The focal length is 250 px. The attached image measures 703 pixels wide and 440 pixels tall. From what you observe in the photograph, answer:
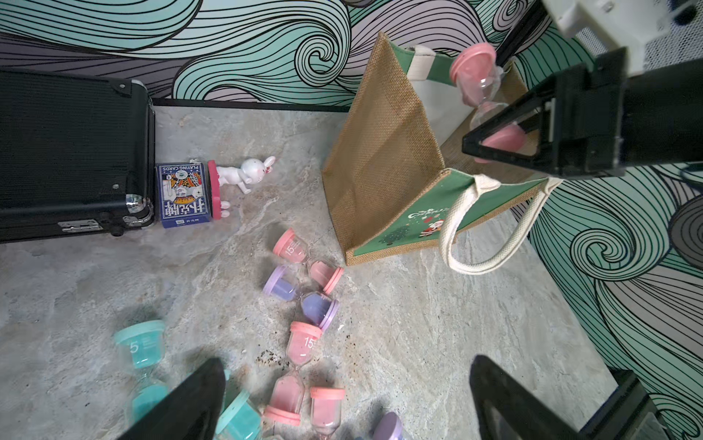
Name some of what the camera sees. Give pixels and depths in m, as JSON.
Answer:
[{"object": "green-fronted tan canvas bag", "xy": [384, 152], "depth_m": 0.295}]

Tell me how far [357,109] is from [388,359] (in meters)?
0.34

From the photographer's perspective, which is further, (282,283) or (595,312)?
(595,312)

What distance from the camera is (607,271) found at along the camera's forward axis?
21.46 inches

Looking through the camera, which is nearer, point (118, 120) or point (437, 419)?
point (118, 120)

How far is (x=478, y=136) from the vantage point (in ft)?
0.78

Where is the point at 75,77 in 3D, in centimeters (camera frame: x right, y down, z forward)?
(-35.9, -18.3, 32.6)

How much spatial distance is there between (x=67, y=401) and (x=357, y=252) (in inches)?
14.00

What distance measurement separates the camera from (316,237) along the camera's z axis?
416 mm

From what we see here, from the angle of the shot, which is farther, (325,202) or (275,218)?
(325,202)

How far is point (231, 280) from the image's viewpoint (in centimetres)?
34.4

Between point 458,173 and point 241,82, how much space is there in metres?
0.46

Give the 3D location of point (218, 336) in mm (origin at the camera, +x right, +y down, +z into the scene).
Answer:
(-161, 132, 311)

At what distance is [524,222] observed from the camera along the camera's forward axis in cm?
30.7

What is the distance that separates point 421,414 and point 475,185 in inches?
12.33

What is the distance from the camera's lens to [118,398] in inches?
10.13

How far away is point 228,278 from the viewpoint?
1.124 feet

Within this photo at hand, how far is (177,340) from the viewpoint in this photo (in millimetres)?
296
